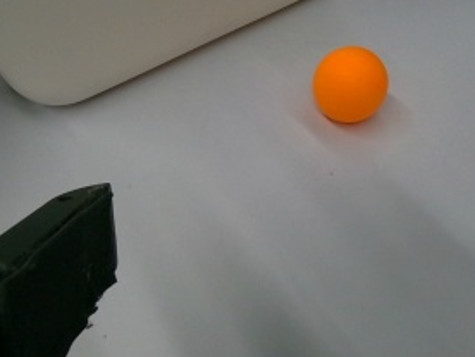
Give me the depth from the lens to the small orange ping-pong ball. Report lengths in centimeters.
About 19.0 centimetres
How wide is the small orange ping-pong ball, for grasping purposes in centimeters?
About 3.8 centimetres
